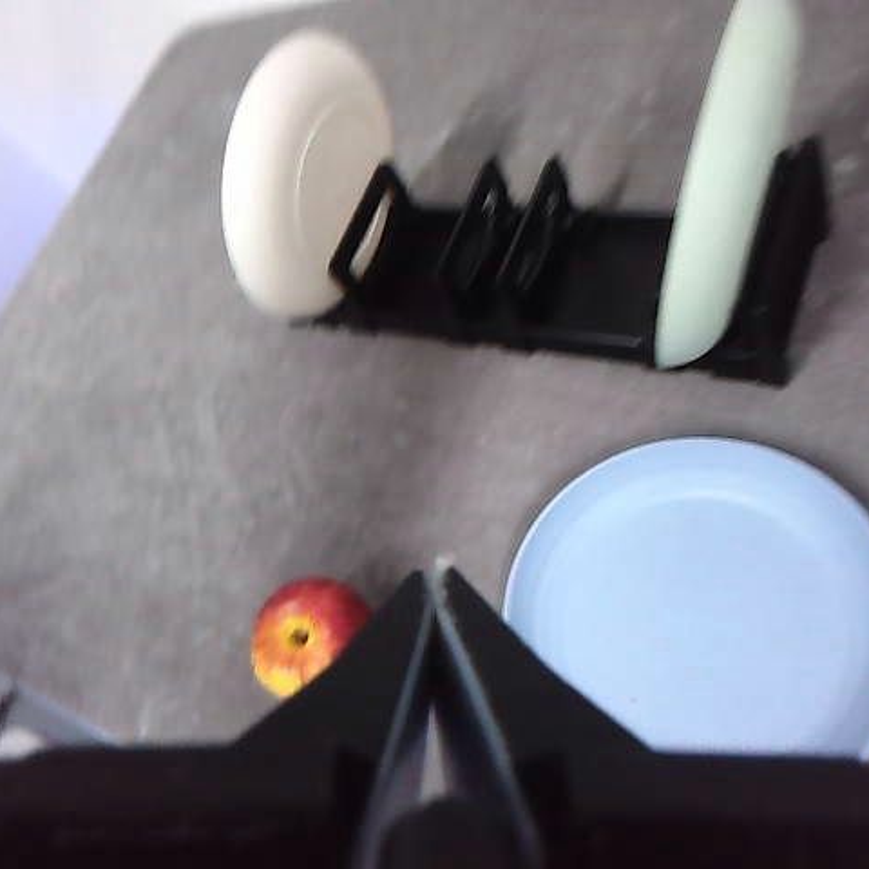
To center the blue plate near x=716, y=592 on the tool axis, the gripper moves 15.0 cm to the right and 16.8 cm down.
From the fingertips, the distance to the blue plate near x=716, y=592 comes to 34.6 cm.
